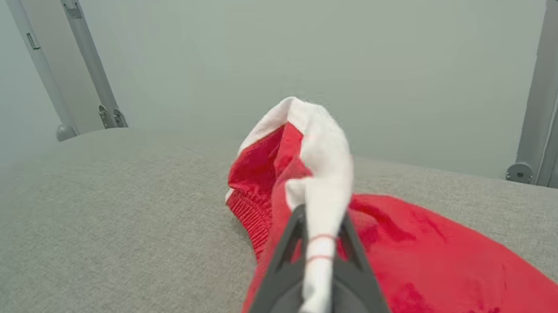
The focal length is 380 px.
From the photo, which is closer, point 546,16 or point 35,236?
point 35,236

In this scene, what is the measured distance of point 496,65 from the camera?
52.4 cm

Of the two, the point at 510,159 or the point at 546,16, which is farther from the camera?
the point at 510,159

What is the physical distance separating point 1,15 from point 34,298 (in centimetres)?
82.8

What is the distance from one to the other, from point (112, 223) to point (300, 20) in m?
0.47

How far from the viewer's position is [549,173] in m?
0.55

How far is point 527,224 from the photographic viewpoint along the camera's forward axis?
25.5 centimetres

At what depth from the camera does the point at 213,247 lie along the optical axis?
0.28 meters

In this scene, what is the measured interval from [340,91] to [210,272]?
49.0 cm

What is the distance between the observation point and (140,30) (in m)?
0.88

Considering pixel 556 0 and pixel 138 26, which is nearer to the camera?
pixel 556 0

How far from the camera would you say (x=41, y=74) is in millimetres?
943

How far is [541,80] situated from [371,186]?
35.5cm

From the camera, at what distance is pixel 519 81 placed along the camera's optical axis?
1.692 feet

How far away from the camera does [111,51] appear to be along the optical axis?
966 millimetres

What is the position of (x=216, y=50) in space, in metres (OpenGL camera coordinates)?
(-0.123, 0.210, -0.789)

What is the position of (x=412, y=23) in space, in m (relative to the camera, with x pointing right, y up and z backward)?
(0.197, 0.195, -0.563)
